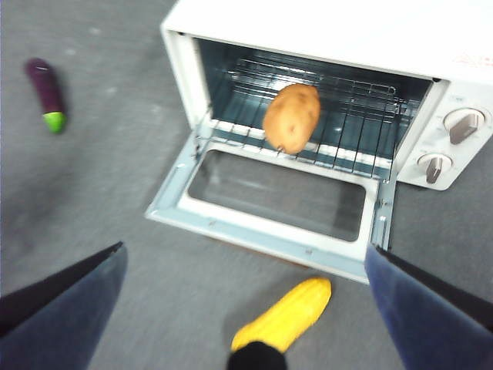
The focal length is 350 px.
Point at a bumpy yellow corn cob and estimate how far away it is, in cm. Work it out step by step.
Pixel: (296, 311)
Edge pixels: (273, 306), (297, 337)
Apparent size = sqrt((297 - 273)^2 + (337 - 306)^2) = 39 px
Physical size ≈ 4.0 cm
Depth = focal length * physical size / apparent size = 350 * 4.0 / 39 = 35.9 cm
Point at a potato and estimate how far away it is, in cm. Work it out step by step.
Pixel: (293, 112)
Edge pixels: (276, 148), (308, 85)
Apparent size = sqrt((308 - 276)^2 + (148 - 85)^2) = 71 px
Physical size ≈ 8.5 cm
Depth = focal length * physical size / apparent size = 350 * 8.5 / 71 = 41.9 cm
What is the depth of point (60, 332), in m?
0.087
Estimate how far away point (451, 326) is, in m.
0.087
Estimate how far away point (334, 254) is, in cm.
40.5
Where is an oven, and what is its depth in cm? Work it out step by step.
Pixel: (399, 119)
Edge pixels: (191, 126), (478, 150)
Apparent size = sqrt((478 - 191)^2 + (150 - 126)^2) = 288 px
Physical size ≈ 36.6 cm
Depth = focal length * physical size / apparent size = 350 * 36.6 / 288 = 44.5 cm
